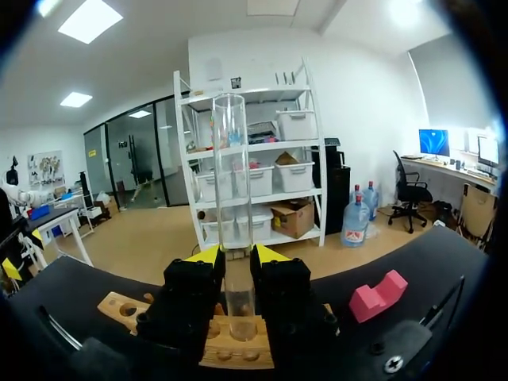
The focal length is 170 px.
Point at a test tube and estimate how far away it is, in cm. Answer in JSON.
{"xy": [228, 111], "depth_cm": 10.3}
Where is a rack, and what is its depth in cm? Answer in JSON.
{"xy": [203, 101], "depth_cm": 129.5}
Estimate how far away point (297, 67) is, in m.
1.52
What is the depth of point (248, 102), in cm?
159.0
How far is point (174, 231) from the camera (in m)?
2.16
